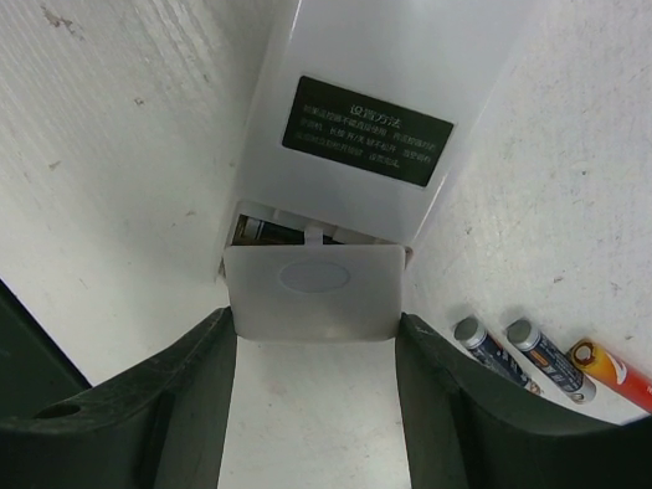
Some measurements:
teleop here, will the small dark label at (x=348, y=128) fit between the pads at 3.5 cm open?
Yes
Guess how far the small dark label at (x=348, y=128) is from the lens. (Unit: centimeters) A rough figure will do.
Approximately 11 cm
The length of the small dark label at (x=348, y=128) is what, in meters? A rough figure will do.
Approximately 0.04 m
